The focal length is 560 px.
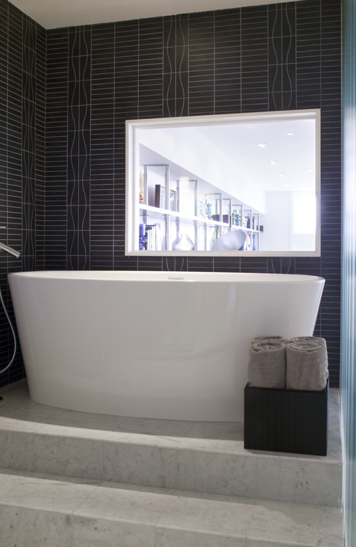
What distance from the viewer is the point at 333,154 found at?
3.54m

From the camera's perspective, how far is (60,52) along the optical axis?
4.06 m

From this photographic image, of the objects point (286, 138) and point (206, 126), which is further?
point (286, 138)

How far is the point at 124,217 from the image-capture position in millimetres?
3947

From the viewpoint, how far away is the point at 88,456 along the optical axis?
2.41m

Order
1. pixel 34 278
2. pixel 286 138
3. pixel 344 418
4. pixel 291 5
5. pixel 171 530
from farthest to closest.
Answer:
pixel 286 138, pixel 291 5, pixel 34 278, pixel 344 418, pixel 171 530

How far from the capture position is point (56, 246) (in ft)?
13.4

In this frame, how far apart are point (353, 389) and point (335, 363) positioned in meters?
2.29

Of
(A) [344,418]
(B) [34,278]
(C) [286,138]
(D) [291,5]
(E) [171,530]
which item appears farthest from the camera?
(C) [286,138]

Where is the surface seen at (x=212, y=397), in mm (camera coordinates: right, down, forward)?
(166, 592, 2684)

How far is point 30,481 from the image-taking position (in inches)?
93.1

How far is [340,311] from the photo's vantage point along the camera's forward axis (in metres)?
3.48

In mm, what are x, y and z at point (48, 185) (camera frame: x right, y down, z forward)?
(-939, -638, 4099)

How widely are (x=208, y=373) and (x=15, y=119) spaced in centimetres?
215

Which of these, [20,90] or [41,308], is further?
[20,90]

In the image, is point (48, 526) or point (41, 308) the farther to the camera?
point (41, 308)

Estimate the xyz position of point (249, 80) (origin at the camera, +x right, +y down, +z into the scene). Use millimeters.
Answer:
(462, -1247, 3678)

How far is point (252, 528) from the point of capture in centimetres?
195

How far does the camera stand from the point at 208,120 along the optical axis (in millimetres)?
3792

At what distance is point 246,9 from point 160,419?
2635 millimetres

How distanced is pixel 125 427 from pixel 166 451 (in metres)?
0.33

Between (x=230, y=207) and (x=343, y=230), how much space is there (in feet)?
11.6

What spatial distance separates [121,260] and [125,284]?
130 cm
